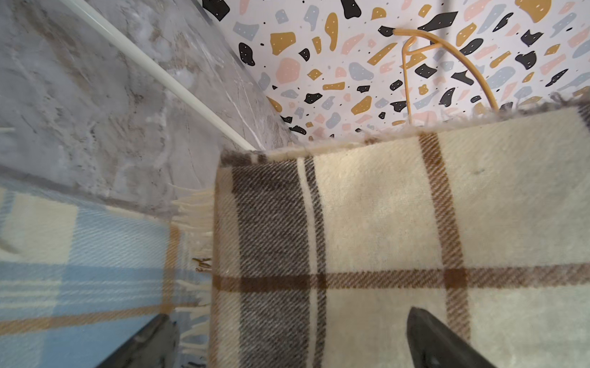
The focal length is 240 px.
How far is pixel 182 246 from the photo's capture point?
0.805 feet

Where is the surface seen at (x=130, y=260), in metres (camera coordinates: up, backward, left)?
(-0.060, -0.196, 0.136)

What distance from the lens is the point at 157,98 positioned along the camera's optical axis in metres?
0.255

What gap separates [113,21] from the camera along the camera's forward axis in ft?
0.735

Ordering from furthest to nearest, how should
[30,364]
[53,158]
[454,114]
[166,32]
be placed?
1. [454,114]
2. [166,32]
3. [53,158]
4. [30,364]

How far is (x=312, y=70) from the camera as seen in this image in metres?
0.499

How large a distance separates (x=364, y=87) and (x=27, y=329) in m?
0.585

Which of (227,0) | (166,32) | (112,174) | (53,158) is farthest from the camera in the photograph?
(227,0)

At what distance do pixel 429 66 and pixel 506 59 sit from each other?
14.6 centimetres

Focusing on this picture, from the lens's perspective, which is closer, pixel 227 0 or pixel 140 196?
pixel 140 196

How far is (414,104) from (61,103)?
634mm

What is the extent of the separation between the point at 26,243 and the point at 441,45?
59.2 centimetres

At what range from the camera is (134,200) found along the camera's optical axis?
21.6 centimetres

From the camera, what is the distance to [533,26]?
42.4cm

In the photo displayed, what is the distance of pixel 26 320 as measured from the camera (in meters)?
0.134

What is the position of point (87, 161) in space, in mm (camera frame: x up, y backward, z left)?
(17, -187, 165)

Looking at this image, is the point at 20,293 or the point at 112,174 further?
the point at 112,174

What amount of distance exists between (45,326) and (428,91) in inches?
26.65

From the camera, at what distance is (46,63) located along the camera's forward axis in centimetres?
17.3

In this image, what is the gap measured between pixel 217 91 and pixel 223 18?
13.5 cm

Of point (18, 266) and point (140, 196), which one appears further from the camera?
point (140, 196)

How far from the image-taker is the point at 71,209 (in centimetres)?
16.8

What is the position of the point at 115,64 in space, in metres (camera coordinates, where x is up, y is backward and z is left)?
(0.102, -0.219, 0.165)
